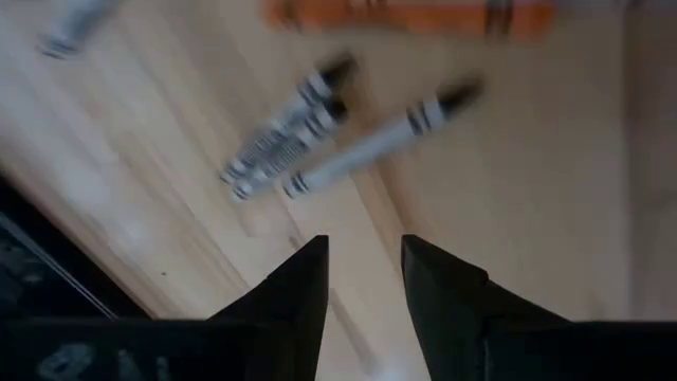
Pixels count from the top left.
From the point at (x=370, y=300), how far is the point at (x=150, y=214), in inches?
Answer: 5.9 in
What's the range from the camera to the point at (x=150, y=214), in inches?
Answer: 8.6 in
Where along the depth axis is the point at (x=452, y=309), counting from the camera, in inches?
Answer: 2.9 in
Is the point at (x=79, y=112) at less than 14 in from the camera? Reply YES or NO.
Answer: YES
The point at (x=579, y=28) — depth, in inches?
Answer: 3.6 in
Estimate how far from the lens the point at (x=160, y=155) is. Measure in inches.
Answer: 7.2 in
